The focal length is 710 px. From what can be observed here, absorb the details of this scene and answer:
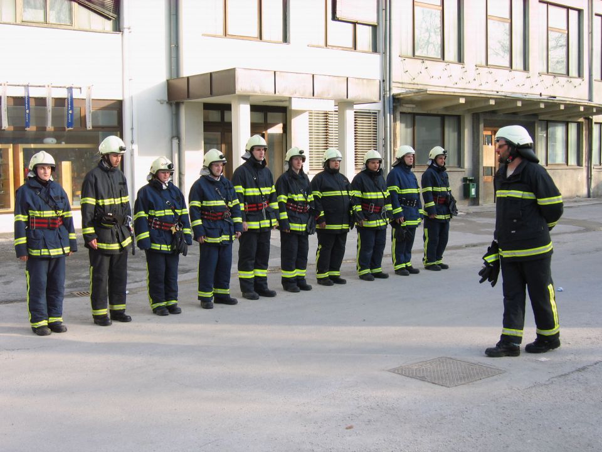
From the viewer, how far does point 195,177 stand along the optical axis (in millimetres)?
18188

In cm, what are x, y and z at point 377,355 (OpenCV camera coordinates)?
(72, 121, 663)

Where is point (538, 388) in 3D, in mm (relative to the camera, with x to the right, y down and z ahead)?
(1871, 1278, 5566)

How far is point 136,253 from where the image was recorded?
1359 cm

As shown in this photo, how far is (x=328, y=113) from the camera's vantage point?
67.6ft

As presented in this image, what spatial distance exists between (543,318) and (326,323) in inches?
98.3

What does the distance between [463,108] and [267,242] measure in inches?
620

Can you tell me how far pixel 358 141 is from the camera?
853 inches

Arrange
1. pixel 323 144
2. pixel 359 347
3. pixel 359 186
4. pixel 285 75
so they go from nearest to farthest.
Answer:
1. pixel 359 347
2. pixel 359 186
3. pixel 285 75
4. pixel 323 144

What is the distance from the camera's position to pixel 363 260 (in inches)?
432

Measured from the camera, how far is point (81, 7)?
1644 centimetres

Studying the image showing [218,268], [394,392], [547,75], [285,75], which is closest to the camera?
[394,392]

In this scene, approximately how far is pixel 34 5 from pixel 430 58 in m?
12.8

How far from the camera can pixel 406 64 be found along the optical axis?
2258 centimetres

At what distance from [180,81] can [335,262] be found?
27.3ft

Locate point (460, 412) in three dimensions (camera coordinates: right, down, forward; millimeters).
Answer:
(1144, 1333, 5062)

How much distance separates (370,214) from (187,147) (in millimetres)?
8175

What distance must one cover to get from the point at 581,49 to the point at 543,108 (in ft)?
15.3

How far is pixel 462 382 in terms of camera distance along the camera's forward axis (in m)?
5.74

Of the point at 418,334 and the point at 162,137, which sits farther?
the point at 162,137

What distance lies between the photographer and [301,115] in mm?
19844

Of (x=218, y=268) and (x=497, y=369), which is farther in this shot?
(x=218, y=268)

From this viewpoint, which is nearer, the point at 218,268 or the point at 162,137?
the point at 218,268
